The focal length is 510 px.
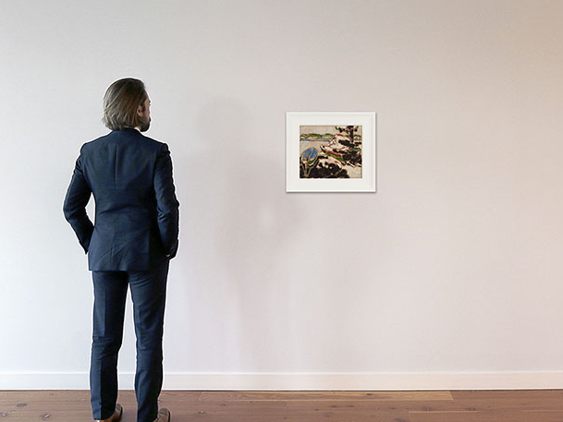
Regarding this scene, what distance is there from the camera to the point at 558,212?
2.89 m

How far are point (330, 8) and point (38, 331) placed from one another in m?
2.49

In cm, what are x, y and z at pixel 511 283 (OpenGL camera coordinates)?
(133, -42, -292)

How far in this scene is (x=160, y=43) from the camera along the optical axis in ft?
9.61

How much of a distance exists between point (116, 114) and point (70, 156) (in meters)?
0.76

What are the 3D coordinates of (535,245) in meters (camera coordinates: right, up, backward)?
(1.47, -0.20, -2.91)

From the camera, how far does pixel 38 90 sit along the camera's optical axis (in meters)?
2.97

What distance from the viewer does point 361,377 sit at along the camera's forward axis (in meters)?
2.95

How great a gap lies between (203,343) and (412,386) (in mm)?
1226

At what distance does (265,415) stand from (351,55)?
2.00 metres

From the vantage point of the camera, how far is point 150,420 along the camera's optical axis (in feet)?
7.95

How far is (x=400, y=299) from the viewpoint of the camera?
2956 millimetres

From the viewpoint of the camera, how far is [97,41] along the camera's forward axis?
9.68 feet

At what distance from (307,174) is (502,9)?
57.6 inches

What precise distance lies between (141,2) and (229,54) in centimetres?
58

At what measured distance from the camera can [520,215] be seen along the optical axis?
2900 mm

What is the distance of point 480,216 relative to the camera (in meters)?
2.91

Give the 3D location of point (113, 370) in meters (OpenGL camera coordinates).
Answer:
(-0.79, -0.75, -2.48)
